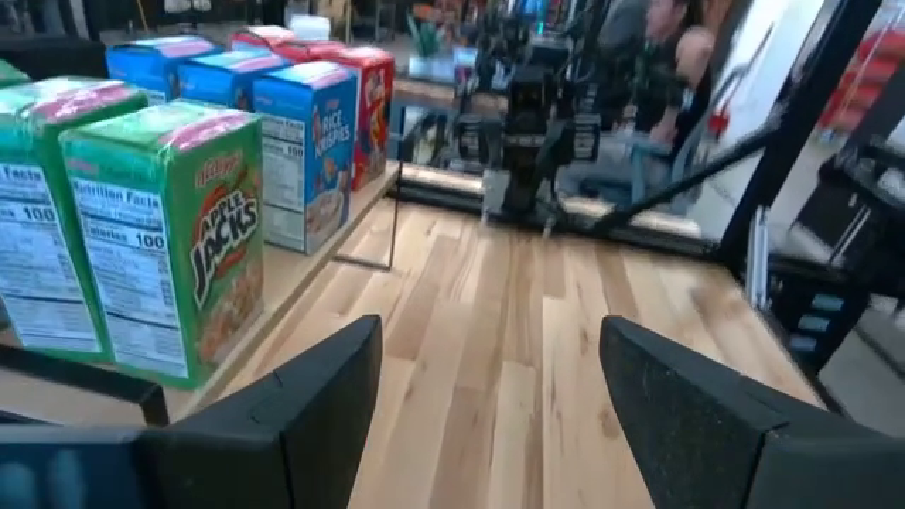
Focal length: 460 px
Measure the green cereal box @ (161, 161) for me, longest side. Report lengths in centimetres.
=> about 12.6 centimetres
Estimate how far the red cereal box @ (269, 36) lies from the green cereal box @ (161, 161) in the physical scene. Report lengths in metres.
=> about 0.309 metres
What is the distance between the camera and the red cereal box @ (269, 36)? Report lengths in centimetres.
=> about 41.7 centimetres
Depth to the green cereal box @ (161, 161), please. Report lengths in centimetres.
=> about 16.7 centimetres
